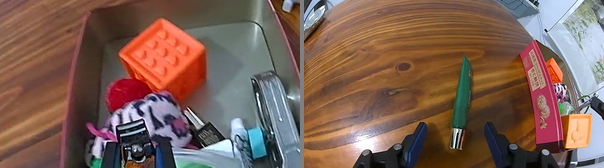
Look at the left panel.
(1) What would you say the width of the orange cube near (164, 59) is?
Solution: 0.078 m
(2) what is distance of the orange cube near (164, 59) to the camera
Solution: 0.228 m
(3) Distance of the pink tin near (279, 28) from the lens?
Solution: 0.209 m
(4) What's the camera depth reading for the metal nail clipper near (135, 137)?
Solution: 0.129 m
